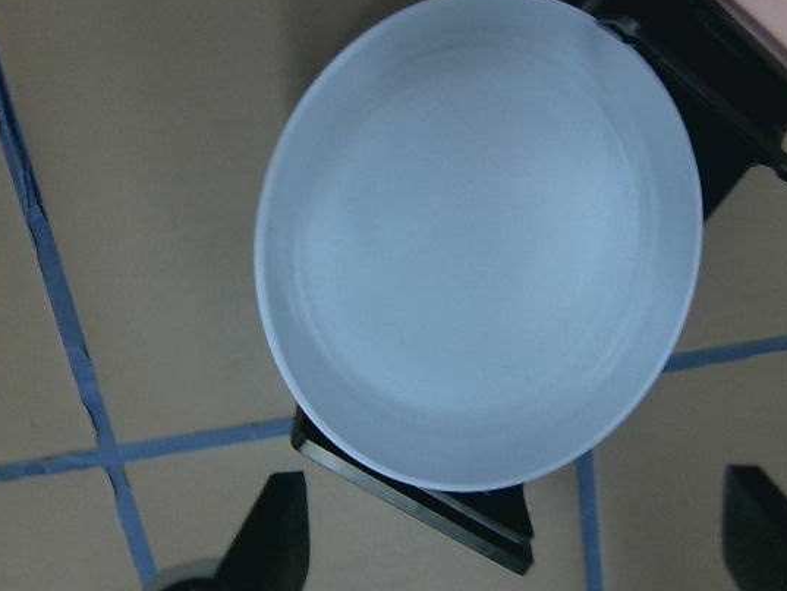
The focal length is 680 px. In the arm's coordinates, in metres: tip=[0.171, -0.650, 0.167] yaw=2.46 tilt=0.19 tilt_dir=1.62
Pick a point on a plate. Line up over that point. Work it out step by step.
Plate: pixel (477, 242)
Where the gripper would land: (442, 281)
Offset right in the picture ≈ 0.016 m
Offset up in the picture ≈ 0.018 m
Picture right, in the arm's axes = (cos(yaw), sin(yaw)) = (cos(2.46), sin(2.46)) = (-0.777, 0.630)
Picture up, in the arm's axes = (-sin(yaw), cos(yaw)) = (-0.630, -0.777)
Move = offset right × picture right + offset up × picture up = 0.016 × (-0.777, 0.630) + 0.018 × (-0.630, -0.777) = (-0.024, -0.004) m
New position = tip + move = (0.171, -0.650) + (-0.024, -0.004) = (0.147, -0.654) m
Distance to move = √((-0.024)² + (-0.004)²) = 0.024 m
Lined up to begin with (within 0.02 m)? 0.024 ≥ 0.02, so no
